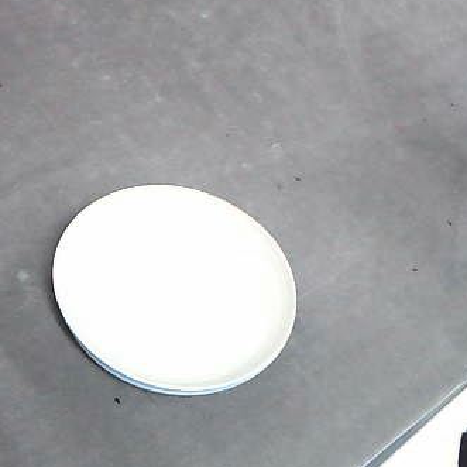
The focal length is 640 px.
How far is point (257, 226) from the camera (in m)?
0.591
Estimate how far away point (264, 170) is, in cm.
64.8
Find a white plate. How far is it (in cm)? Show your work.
Pixel: (175, 288)
Opposite edges: (59, 244), (289, 336)
Span in pixels = sqrt((289 - 59)^2 + (336 - 244)^2) = 248 px
Actual span: about 20.7 cm
Depth = focal length * actual span / span in pixels = 640 * 20.7 / 248 = 53.4 cm
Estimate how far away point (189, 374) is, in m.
0.509
